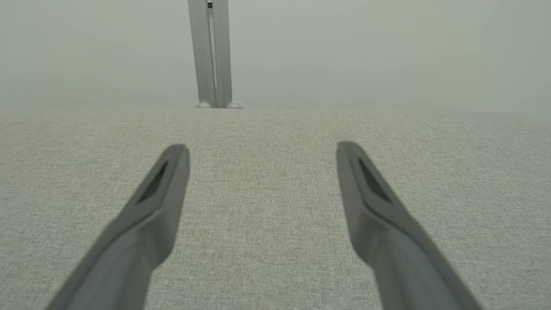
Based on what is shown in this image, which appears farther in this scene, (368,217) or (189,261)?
(189,261)

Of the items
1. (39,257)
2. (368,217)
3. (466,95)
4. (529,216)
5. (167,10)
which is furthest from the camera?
(466,95)

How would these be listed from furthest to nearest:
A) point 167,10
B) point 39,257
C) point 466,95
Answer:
point 466,95, point 167,10, point 39,257

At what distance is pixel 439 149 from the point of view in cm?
41.6

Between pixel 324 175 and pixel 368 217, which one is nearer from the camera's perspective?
pixel 368 217

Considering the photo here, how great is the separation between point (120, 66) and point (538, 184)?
745 mm

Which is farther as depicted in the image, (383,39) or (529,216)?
(383,39)

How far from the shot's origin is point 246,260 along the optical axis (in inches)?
10.74

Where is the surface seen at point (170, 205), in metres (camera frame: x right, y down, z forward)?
(-0.025, 0.012, 0.089)

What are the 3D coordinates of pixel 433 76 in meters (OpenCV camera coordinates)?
(0.323, -0.162, 0.769)

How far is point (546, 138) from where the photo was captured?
458 millimetres

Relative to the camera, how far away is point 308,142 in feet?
1.360

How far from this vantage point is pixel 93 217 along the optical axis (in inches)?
11.80

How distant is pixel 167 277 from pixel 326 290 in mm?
109

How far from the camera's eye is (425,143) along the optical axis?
0.427 metres

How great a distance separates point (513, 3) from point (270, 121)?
1.819 feet

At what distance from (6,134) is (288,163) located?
33.9 centimetres

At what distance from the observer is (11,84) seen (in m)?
0.801

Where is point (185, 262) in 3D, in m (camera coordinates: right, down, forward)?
(-0.065, 0.077, 0.268)

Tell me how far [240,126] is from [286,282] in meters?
0.227

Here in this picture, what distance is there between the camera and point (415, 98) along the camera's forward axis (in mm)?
795

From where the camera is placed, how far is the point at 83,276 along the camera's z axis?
0.067 meters

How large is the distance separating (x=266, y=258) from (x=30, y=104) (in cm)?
82.3
